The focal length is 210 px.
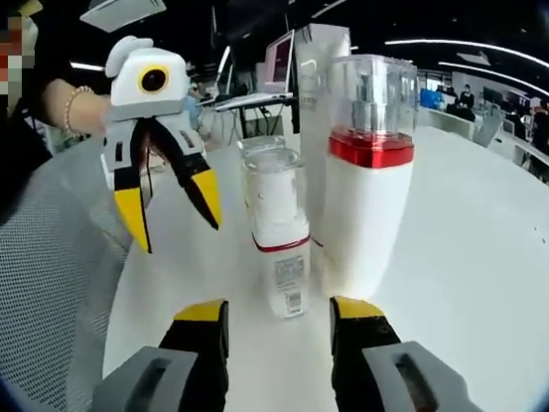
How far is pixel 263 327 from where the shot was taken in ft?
0.466

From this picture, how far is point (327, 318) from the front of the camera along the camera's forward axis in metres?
0.142

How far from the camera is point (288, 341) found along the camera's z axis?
13.0 cm

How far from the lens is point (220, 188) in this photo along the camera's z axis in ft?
1.188

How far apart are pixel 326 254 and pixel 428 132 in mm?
892

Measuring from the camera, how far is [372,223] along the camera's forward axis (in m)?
0.096

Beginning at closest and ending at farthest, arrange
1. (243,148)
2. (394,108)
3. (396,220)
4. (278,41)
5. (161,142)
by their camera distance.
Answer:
(394,108) → (396,220) → (243,148) → (161,142) → (278,41)

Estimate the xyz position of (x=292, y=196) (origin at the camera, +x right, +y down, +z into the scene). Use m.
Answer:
(0.008, -0.004, 0.091)

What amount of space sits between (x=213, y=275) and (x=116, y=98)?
19.1 centimetres

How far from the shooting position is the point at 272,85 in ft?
2.490

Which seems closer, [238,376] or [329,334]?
[238,376]

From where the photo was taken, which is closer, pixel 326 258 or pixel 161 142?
pixel 326 258

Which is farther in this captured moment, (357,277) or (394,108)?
(357,277)

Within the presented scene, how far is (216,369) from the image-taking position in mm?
62

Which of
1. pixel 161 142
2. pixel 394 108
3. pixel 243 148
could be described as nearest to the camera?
pixel 394 108

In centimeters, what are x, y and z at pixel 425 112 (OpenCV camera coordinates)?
(175.6, -110.5, 180.8)

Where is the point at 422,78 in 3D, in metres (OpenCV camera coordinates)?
(3.600, -3.150, 3.475)

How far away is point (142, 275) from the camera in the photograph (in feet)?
0.638

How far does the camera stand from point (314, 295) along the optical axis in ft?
0.534

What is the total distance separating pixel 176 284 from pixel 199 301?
0.036 meters

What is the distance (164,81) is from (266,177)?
5.77 inches

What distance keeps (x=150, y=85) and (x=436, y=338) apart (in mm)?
313

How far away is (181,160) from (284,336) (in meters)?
0.162
